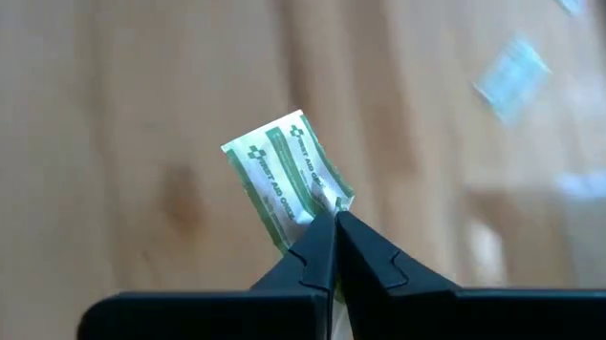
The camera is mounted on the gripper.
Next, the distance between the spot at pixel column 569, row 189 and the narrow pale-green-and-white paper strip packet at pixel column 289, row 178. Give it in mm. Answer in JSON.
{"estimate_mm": 285}
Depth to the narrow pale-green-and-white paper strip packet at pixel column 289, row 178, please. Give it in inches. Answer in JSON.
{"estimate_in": 4.2}
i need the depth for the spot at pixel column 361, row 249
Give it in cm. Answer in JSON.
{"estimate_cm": 7.5}
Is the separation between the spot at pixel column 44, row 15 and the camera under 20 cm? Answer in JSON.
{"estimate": true}
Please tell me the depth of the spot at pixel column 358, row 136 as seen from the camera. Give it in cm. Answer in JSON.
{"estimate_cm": 19.1}
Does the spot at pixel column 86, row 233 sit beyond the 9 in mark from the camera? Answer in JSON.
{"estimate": false}
